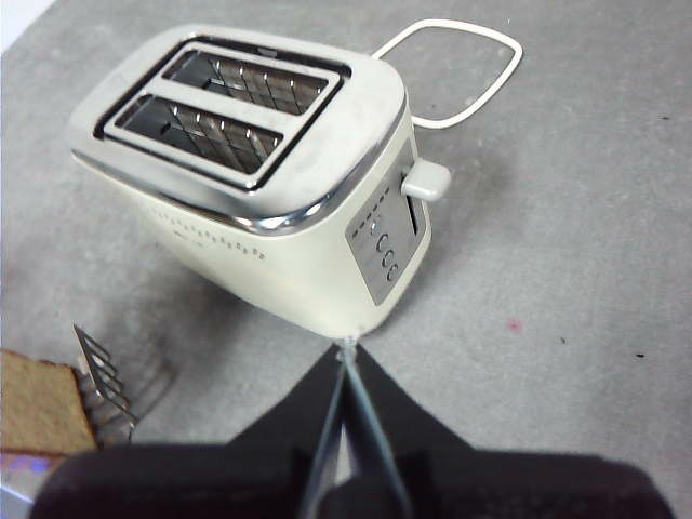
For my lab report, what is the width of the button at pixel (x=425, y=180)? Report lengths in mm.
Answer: 28 millimeters
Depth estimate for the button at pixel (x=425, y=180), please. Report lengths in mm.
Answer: 321 millimeters
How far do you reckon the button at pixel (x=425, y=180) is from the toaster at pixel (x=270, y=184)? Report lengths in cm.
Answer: 10.2 centimeters
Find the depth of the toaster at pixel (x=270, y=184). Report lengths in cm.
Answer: 28.8 centimeters
